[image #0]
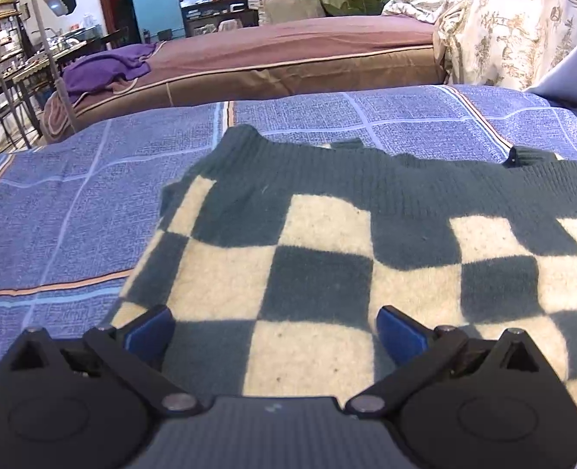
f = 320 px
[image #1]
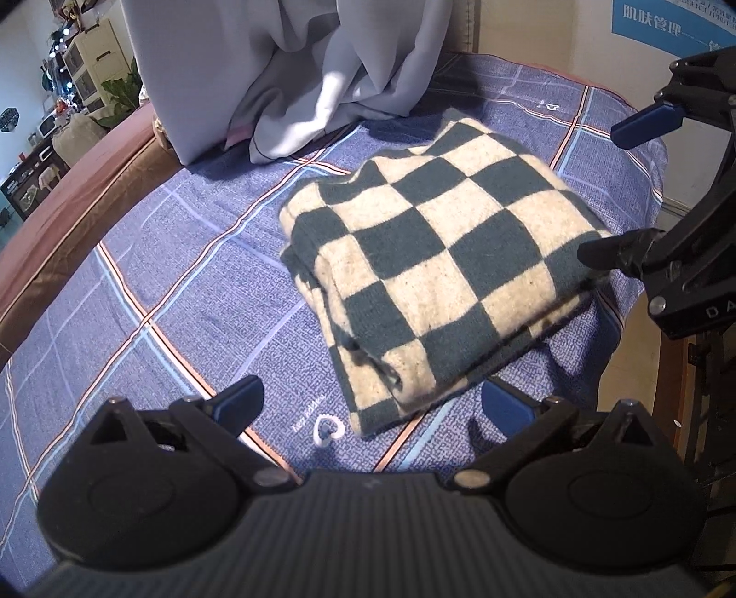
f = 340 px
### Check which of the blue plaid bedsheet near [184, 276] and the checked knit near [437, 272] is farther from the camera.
blue plaid bedsheet

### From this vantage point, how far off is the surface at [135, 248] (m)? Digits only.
0.416

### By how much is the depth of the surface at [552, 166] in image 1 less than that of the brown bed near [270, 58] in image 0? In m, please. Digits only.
0.346

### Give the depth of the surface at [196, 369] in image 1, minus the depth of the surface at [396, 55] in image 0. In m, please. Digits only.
-0.475

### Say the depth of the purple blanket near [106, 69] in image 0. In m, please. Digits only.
0.645

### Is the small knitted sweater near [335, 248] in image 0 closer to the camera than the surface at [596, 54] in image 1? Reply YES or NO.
YES

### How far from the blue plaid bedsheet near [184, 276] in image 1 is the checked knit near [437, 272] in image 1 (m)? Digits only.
0.312

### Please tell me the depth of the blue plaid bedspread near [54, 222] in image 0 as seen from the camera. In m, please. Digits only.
0.249

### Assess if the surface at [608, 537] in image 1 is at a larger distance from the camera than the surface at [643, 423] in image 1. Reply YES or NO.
NO

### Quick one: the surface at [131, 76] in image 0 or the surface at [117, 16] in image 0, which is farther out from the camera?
surface at [117, 16] in image 0

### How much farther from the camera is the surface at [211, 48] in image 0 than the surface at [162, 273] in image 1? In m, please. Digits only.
0.383

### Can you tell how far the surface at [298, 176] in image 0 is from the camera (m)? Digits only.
0.223

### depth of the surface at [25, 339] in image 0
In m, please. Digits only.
0.069

